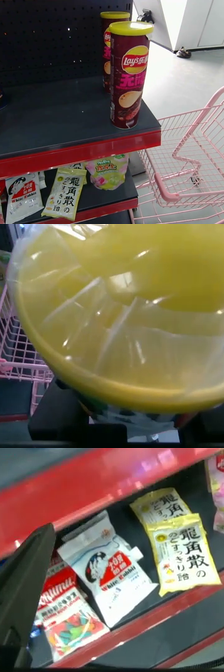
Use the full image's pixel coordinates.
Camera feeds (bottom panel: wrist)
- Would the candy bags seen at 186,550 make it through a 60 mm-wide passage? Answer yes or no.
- No
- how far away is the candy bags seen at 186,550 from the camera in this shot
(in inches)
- 22.0 in
